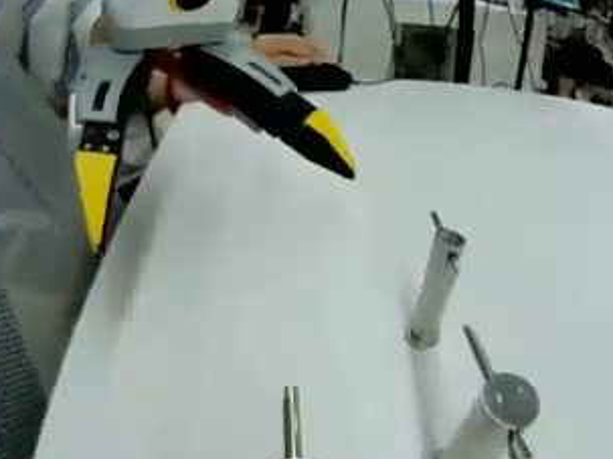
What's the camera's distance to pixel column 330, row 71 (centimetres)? 50.3 centimetres
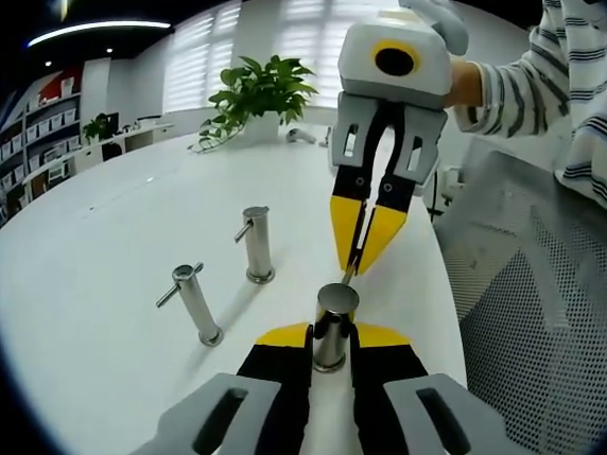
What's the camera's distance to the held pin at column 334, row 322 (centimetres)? 9.8 centimetres
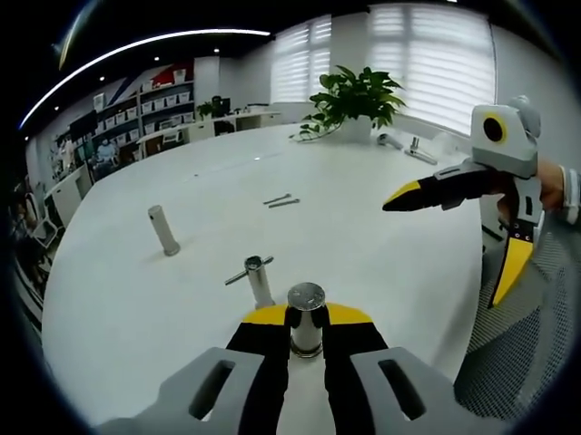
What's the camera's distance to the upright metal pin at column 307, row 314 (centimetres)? 9.3 centimetres
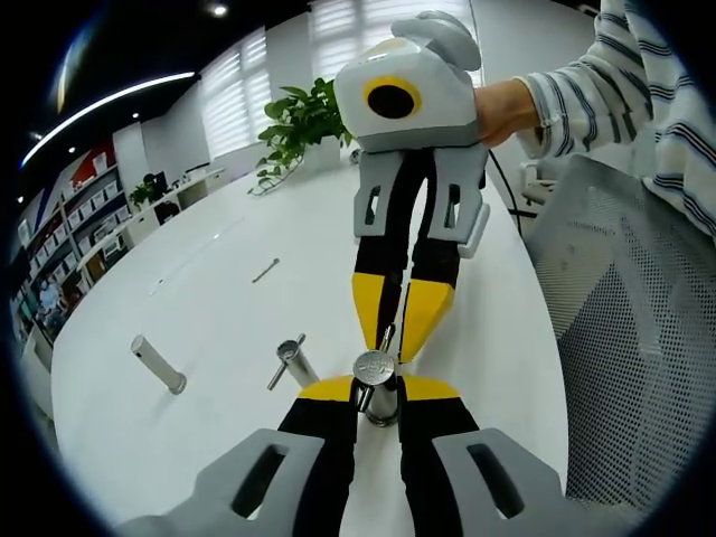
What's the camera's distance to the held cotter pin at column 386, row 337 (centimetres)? 12.8 centimetres
